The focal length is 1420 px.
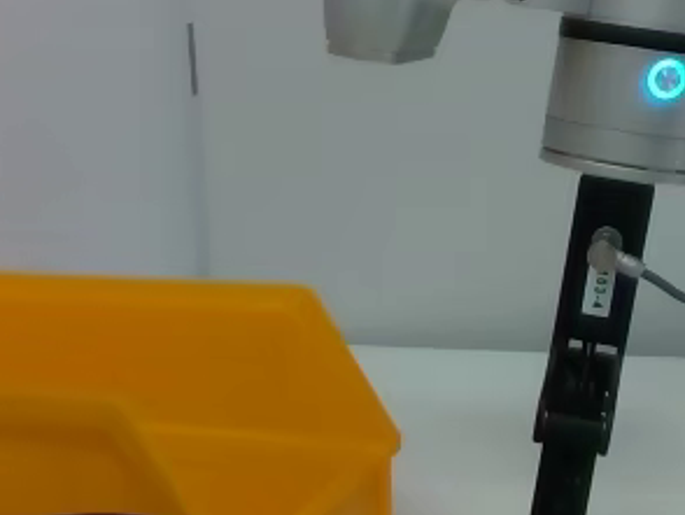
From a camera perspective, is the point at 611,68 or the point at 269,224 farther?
the point at 269,224

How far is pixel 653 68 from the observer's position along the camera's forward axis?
41.6 centimetres

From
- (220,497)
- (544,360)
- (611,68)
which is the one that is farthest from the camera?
(544,360)

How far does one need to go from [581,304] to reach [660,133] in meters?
0.061

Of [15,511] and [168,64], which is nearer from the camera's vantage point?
[15,511]

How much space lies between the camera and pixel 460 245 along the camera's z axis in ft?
2.865

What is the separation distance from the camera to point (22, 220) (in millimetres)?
707

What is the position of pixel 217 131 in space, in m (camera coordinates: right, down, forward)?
(-0.078, -0.078, 0.888)

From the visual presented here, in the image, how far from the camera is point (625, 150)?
42.2cm

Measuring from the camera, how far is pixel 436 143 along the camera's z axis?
2.823 ft

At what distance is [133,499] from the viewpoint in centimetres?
43.4

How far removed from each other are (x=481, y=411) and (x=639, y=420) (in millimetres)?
84

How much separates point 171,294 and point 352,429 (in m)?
0.090

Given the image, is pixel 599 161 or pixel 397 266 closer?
pixel 599 161

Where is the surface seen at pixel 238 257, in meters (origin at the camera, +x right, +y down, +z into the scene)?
(-0.066, 0.000, 0.906)

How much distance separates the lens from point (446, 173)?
0.863 m

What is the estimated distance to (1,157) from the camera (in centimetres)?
68.8

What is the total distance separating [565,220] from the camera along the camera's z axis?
33.68 inches

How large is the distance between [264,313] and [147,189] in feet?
1.012

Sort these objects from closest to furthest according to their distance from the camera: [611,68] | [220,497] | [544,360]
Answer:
[611,68] < [220,497] < [544,360]

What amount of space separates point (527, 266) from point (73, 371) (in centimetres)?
36.4

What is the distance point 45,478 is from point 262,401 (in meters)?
0.124

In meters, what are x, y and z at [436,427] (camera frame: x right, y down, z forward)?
(0.049, 0.088, 0.728)
